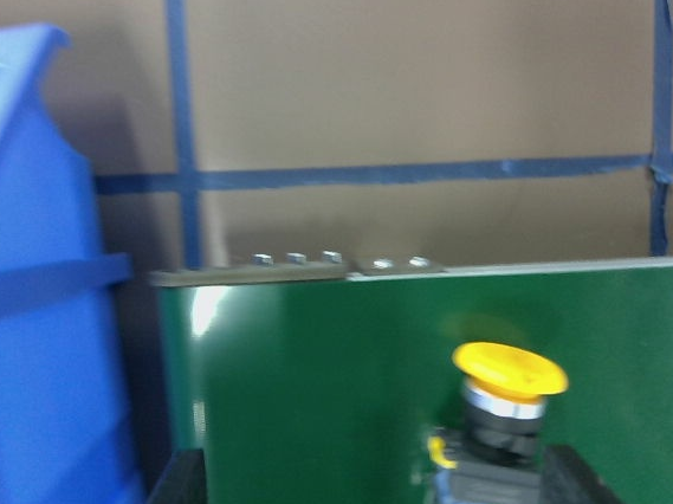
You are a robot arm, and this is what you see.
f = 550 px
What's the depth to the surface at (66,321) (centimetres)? 22.3cm
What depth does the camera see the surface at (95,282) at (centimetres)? 24.7cm
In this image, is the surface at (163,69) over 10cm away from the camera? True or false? True
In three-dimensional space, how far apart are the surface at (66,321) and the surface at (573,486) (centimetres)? 19.3cm
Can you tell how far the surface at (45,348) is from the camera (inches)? 7.8in
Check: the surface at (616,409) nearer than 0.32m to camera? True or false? True
